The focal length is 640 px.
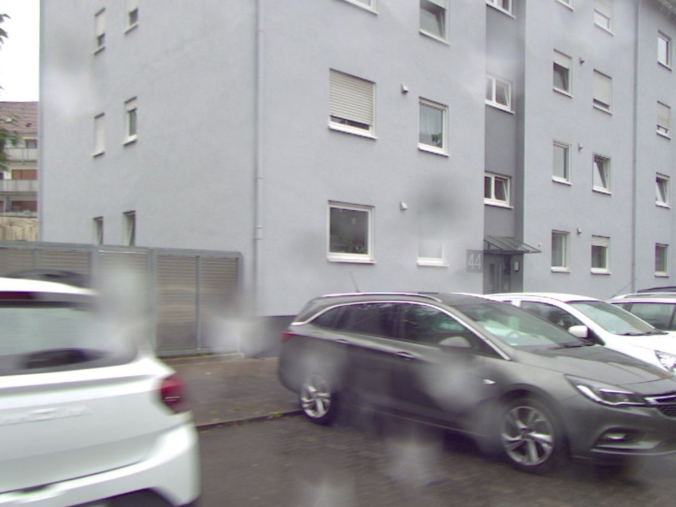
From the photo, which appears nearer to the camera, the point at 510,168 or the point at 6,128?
the point at 6,128

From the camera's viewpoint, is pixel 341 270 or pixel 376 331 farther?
pixel 341 270

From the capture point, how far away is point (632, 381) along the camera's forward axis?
202 inches

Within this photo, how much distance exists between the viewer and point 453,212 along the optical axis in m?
16.7

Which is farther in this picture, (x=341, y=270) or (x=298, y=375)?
(x=341, y=270)

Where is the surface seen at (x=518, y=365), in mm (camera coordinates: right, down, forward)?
(1545, 934, 5546)

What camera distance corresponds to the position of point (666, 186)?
27.3 metres

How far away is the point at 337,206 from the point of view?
14175mm

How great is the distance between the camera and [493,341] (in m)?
5.77

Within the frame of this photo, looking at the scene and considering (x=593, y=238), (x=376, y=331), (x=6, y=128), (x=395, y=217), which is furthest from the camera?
(x=593, y=238)

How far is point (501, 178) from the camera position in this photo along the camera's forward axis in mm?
19839

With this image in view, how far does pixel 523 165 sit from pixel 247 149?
33.1ft

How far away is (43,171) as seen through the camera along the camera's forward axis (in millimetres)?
20511

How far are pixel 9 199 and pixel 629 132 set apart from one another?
51411 millimetres

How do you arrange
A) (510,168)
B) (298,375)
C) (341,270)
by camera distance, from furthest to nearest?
(510,168), (341,270), (298,375)

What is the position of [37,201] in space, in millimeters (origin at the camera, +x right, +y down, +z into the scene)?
(-9854, -1640, 20426)

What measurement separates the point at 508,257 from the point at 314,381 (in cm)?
1335

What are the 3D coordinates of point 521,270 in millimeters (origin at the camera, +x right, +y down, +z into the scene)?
(5417, 504, 19201)

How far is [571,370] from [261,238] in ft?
25.7

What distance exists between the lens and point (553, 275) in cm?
2022

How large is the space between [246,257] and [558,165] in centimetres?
1411

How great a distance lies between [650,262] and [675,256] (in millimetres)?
2457

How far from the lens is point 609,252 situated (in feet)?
75.8
